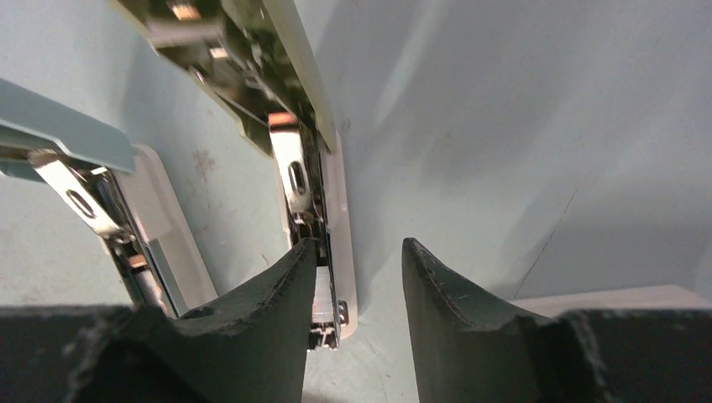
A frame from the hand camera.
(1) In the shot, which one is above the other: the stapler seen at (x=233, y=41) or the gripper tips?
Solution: the stapler seen at (x=233, y=41)
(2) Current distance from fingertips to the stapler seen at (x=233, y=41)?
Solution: 0.098 m
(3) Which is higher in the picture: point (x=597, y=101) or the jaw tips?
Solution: point (x=597, y=101)
